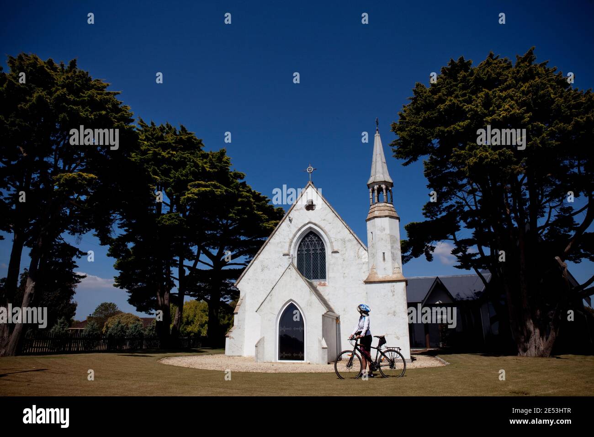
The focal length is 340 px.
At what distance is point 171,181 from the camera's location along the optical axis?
29.2 metres

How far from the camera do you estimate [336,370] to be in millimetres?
11172

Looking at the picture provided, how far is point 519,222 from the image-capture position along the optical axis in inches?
762

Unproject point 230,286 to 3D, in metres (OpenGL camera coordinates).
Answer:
(-6.44, -6.53, -33.09)

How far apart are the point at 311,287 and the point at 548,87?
1543cm

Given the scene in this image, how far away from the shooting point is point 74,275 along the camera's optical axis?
27094 mm

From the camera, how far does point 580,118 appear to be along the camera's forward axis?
1608 centimetres

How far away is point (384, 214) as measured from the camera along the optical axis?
19812 mm

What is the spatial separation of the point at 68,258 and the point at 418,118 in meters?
24.8

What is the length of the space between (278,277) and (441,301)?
67.5ft

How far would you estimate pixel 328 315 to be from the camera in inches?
744

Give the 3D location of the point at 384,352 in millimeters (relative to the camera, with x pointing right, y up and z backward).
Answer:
(3034, -4650, -11930)

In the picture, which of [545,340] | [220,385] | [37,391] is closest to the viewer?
[37,391]

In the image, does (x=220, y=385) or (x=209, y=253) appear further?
(x=209, y=253)

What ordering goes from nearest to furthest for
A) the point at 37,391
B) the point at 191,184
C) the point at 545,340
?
the point at 37,391 < the point at 545,340 < the point at 191,184

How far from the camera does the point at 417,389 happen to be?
861cm

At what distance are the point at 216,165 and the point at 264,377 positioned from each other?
23.7 m

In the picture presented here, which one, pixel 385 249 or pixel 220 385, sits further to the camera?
pixel 385 249

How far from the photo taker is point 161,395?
24.5ft

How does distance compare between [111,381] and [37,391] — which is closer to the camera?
[37,391]

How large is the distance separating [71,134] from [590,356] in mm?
30690

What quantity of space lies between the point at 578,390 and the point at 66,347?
2649 cm

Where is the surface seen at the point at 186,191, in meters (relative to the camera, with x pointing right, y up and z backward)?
(-9.37, 2.27, -29.20)
